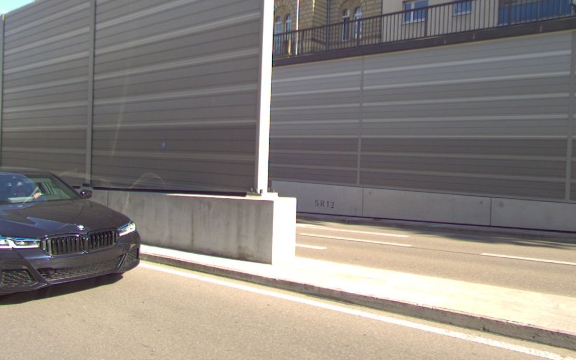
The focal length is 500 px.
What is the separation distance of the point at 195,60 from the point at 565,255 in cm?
745

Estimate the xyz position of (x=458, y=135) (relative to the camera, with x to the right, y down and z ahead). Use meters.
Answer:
(4.70, -1.21, 13.83)

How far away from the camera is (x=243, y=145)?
284 inches

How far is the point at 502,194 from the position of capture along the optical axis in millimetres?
13068

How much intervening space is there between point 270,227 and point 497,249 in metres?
5.61

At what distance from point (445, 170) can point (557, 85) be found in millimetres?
3509

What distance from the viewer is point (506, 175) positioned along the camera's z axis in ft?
42.7

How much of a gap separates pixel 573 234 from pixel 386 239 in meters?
4.49

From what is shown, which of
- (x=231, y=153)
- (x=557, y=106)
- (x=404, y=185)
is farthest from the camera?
(x=404, y=185)

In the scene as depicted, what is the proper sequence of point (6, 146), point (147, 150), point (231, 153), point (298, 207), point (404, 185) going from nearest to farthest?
point (298, 207)
point (231, 153)
point (147, 150)
point (6, 146)
point (404, 185)

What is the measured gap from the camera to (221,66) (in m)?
7.51

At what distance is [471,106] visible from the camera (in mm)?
13584

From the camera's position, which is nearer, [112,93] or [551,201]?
[112,93]

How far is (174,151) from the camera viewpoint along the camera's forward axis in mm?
8327

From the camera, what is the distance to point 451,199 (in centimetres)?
1392

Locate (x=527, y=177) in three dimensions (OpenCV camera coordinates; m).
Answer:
(6.02, -0.06, 12.66)

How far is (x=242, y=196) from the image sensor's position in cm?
737

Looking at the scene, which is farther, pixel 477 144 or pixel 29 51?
pixel 477 144

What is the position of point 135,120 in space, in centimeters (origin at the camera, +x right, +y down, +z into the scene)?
(-277, -106, 910)

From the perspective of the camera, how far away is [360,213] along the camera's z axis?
16.0 metres

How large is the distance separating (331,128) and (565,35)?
7139 millimetres

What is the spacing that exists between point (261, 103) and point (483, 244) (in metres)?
6.75

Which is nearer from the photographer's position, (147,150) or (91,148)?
(147,150)
